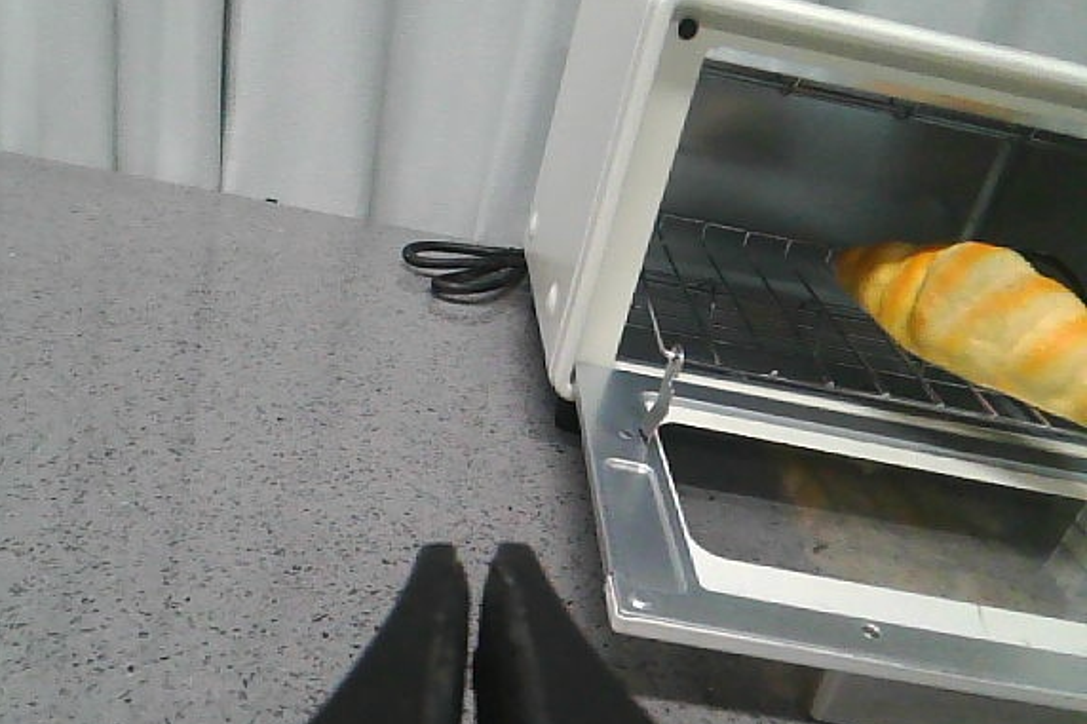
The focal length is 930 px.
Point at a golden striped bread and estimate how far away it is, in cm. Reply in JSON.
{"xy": [966, 306], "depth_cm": 39.2}
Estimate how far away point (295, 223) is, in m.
0.636
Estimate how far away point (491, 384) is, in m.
0.473
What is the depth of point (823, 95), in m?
0.430
